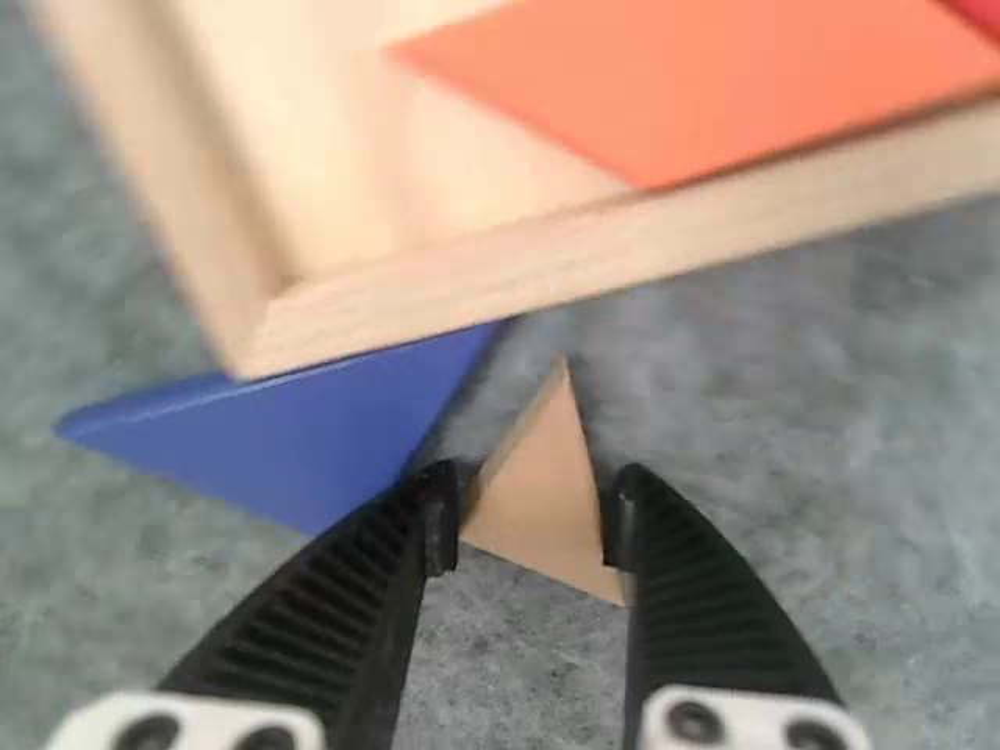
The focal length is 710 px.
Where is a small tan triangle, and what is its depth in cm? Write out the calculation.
Position in the image: (541, 492)
Opposite edges: (465, 519), (594, 484)
Apparent size = √((594 − 465)² + (519 − 484)²) = 134 px
Physical size ≈ 2.3 cm
Distance from the camera = focal length × physical size ÷ apparent size = 710 × 2.3 ÷ 134 = 12.2 cm
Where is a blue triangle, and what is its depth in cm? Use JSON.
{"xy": [289, 442], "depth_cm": 11.3}
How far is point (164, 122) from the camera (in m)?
0.090
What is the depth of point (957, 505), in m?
0.139
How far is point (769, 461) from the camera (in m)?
0.131
